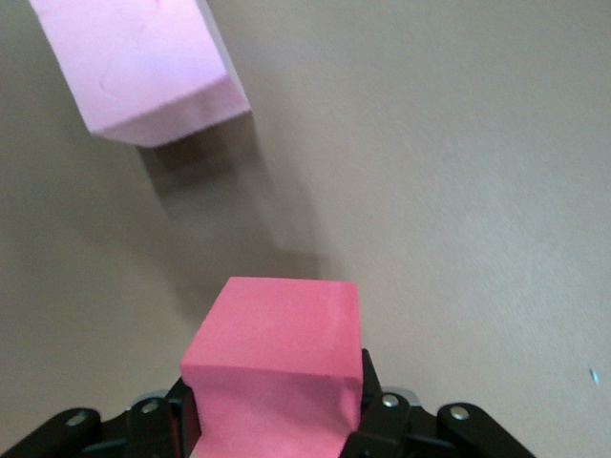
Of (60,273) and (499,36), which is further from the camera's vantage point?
(60,273)

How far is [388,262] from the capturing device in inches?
8.00

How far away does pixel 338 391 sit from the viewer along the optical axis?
0.359 ft

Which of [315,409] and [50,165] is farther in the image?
[50,165]

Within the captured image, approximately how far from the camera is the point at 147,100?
143mm

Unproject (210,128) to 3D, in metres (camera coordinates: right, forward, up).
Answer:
(-0.054, 0.203, 0.056)

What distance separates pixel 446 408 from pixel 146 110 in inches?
5.84

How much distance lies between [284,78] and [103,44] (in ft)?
0.282

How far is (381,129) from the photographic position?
0.631 feet

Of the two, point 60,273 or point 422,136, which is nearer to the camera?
point 422,136

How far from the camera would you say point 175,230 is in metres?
0.215

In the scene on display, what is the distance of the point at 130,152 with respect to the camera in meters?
0.211

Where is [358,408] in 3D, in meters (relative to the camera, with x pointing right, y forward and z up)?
(0.015, 0.112, -0.054)

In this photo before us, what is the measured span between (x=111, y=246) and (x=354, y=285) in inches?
6.07

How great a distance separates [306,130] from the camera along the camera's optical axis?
0.197 m

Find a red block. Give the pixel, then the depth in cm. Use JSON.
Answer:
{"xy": [276, 368], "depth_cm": 11.0}

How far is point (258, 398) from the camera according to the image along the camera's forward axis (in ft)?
0.374

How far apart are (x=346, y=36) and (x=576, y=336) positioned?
20.0 cm
